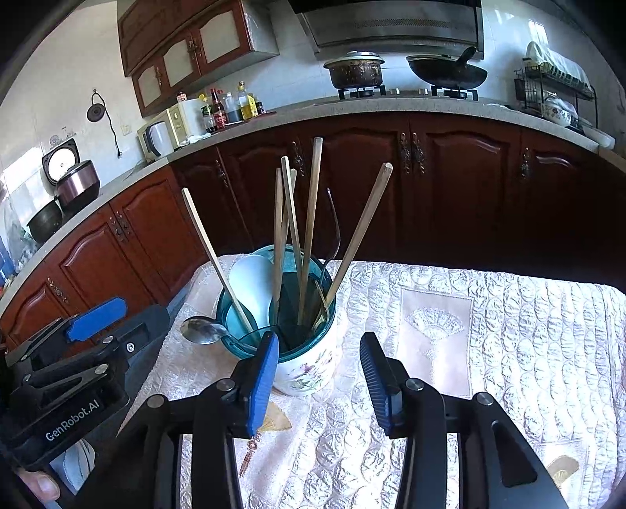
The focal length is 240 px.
From where the picture was taken, the spot at <416, 244> is about 911 mm away.
The camera's distance to the spot at <147, 367> comes out to 966 mm.
Seen from the camera, the spot at <307, 274> lies at a depth of 246 mm.
In the real scene, the spot at <130, 236> and the spot at <307, 274> are separated by 1129 mm, point to point.
The spot at <398, 192> and the spot at <147, 367> are 1409 mm apart.
The spot at <416, 244> and the spot at <285, 416> sit about 853 mm from each other.
